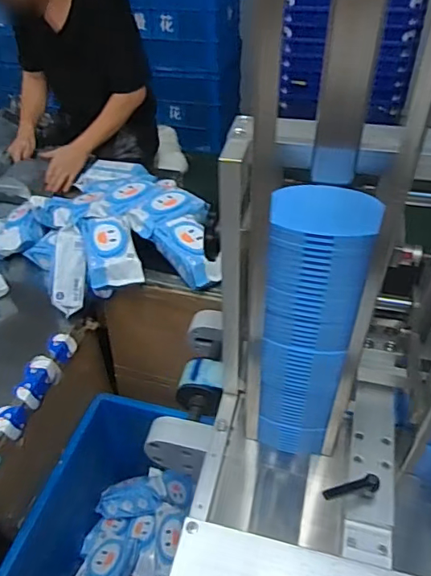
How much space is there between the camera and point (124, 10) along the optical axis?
146.4 cm

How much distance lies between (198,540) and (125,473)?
0.86m

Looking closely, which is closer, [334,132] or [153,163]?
[334,132]

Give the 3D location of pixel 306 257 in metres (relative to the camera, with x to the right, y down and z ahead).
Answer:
(0.079, -0.026, 0.441)

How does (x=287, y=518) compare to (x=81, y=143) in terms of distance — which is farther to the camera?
(x=81, y=143)

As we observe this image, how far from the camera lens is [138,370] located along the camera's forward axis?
121.1cm

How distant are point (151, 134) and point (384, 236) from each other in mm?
1435

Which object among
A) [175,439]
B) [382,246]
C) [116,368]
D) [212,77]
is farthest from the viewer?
[212,77]

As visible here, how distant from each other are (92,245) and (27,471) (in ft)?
1.59

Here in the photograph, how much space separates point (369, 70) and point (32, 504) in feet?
3.33

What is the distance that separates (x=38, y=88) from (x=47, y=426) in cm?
108.5

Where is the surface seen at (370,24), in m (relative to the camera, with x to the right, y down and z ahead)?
(0.112, -0.191, 0.378)

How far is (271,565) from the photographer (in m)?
0.51

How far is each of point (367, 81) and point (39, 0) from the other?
4.195 ft

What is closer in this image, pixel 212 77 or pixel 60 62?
pixel 60 62

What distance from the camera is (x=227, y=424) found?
0.65 metres

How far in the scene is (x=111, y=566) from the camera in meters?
1.08

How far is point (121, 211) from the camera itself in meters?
1.12

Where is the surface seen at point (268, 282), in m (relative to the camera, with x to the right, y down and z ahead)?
(0.050, -0.004, 0.476)

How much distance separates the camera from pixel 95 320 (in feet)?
3.72

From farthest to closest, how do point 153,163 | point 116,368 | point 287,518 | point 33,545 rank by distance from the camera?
point 153,163 → point 116,368 → point 33,545 → point 287,518

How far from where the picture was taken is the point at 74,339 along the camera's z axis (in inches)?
42.90

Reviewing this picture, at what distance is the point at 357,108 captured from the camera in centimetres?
41.5
